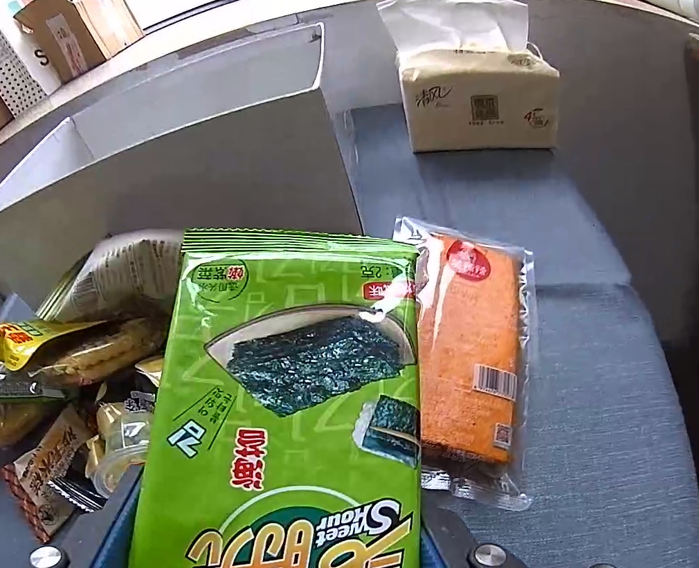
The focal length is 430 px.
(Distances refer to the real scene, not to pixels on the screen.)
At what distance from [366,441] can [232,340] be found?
0.147 feet

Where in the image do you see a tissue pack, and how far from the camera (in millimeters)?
[477, 91], 313 millimeters

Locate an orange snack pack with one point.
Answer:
(469,360)

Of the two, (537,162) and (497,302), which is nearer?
(497,302)

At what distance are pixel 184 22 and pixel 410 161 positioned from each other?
70.2 cm

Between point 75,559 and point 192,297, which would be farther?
point 192,297

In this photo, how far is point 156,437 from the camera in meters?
0.092

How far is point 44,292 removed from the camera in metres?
0.277

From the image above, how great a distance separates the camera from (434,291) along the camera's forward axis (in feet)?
0.711

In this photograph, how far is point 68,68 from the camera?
2.172 feet

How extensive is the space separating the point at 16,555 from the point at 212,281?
227mm

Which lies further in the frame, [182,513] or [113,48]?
[113,48]

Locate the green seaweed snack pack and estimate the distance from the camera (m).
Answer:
(278,459), 0.092 m

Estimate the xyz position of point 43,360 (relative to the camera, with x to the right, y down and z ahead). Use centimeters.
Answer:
(-16.4, 3.6, 18.5)

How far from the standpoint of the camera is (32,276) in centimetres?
26.3

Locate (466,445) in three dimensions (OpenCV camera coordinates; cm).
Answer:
(5.1, 6.4, 16.3)

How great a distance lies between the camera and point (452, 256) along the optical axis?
0.233m

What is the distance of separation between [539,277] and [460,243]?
5.4cm

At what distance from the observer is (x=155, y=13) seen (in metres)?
0.821

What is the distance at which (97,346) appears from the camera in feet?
0.640
